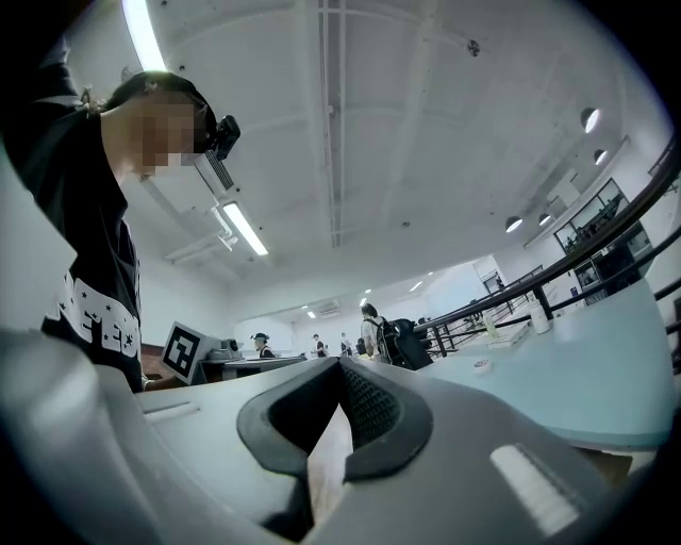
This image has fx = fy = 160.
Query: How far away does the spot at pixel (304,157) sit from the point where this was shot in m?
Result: 1.95 metres.
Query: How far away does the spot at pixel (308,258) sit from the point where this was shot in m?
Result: 3.85 metres.
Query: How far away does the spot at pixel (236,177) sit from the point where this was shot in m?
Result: 1.85 metres.
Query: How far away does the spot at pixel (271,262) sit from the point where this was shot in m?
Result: 3.62 metres.
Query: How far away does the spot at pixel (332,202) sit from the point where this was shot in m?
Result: 2.68 metres.
